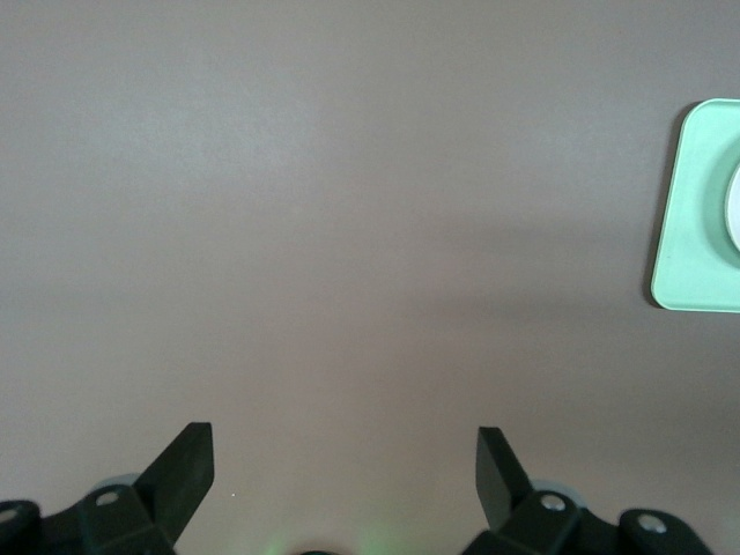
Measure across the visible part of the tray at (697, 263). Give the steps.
Actual size ≈ 26.1 cm
Opposite edges: (696, 106), (696, 310)
Size in the image = 310 - 106 = 204 px
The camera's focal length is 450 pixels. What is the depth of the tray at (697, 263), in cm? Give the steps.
Distance from the camera = focal length × actual size / size in the image = 450 × 26.1 / 204 = 57.6 cm
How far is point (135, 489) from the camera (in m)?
0.11
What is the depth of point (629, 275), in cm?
59.3
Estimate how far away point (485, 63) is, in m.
0.53
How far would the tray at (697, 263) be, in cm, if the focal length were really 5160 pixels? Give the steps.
Distance from the camera = focal length × actual size / size in the image = 5160 × 26.1 / 204 = 660.2 cm
